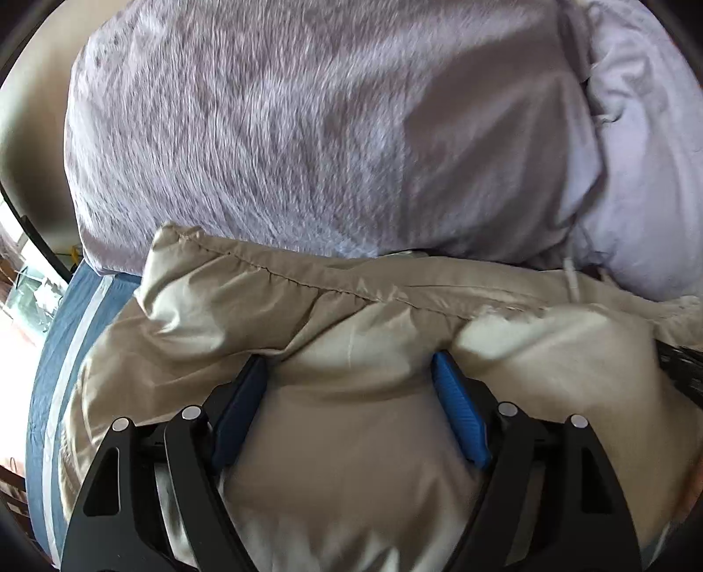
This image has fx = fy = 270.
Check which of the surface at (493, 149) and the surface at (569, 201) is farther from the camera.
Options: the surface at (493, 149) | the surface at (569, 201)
the surface at (569, 201)

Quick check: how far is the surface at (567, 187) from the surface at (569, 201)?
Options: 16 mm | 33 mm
16 mm

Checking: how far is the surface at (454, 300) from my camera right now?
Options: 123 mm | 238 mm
123 mm

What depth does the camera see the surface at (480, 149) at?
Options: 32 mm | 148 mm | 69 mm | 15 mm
148 mm

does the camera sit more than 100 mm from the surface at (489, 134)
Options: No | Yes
Yes

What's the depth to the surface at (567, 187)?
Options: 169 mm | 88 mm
169 mm

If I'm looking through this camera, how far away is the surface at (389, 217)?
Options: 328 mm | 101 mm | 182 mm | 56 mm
182 mm

